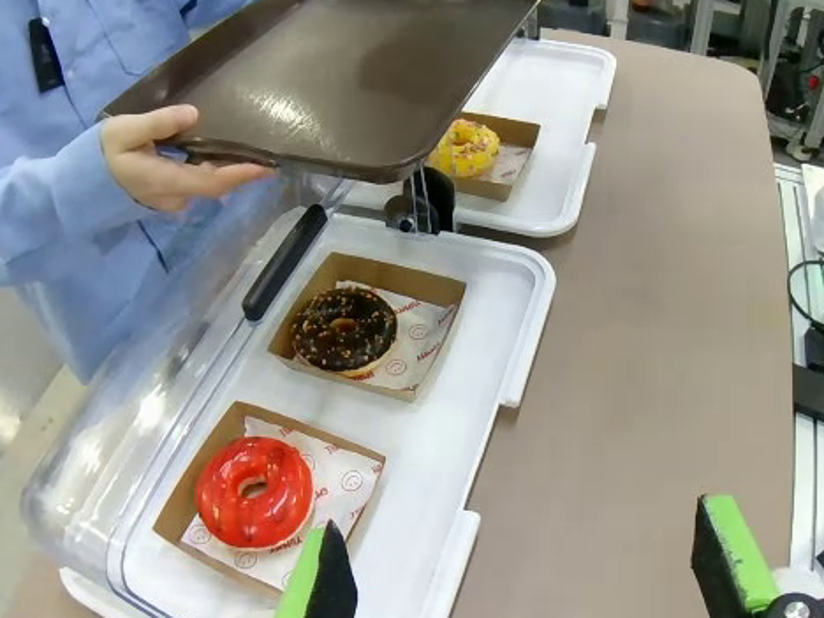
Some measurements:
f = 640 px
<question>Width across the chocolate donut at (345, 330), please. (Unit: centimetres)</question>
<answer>9.2 cm</answer>
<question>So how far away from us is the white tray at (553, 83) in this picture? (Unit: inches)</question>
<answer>33.9 in</answer>
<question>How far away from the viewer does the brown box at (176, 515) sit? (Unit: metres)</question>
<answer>0.441 m</answer>
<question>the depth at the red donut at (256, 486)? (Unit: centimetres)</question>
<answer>45.5 cm</answer>
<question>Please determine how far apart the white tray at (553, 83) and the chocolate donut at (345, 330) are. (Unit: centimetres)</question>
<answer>53.2 cm</answer>
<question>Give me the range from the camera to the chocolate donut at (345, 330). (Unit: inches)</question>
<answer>21.4 in</answer>
